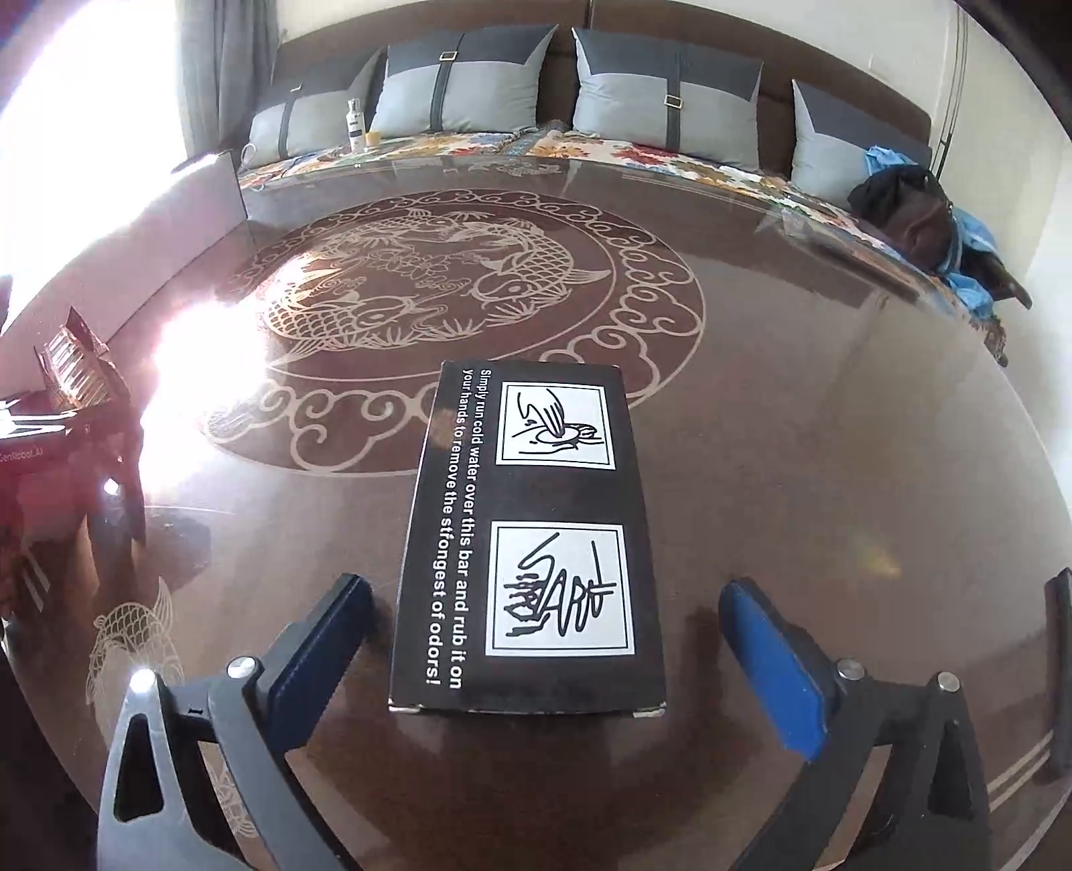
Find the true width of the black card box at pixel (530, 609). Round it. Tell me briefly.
The width of the black card box at pixel (530, 609) is 6 cm.
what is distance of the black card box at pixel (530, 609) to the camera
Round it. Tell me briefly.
The distance between the lens and the black card box at pixel (530, 609) is 8 cm.
